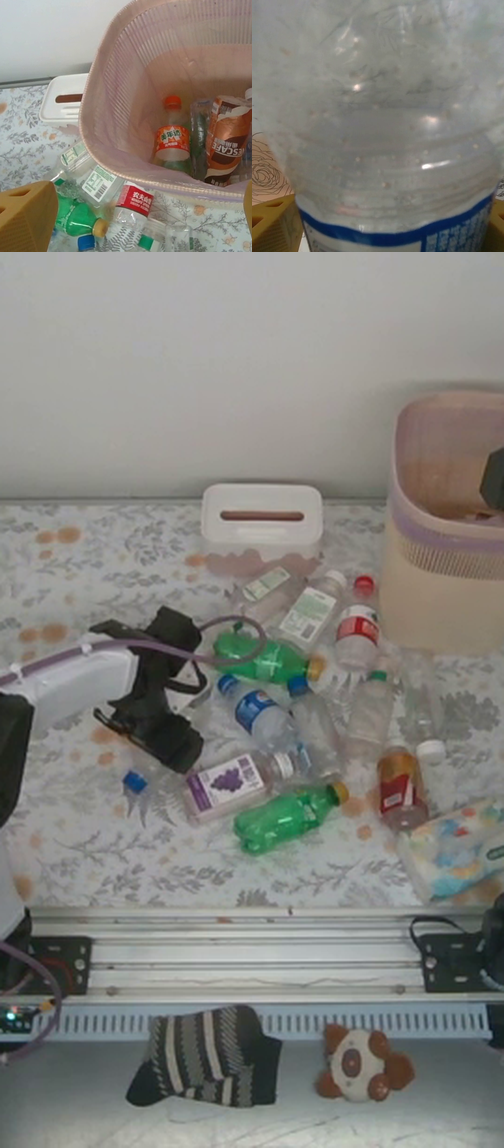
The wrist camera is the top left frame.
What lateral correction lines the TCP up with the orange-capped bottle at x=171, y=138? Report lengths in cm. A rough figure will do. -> right 4 cm
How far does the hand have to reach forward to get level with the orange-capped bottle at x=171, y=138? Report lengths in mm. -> approximately 260 mm
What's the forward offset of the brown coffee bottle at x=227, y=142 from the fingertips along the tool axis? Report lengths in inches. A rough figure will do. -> approximately 8 in
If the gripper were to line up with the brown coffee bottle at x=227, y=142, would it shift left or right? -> right
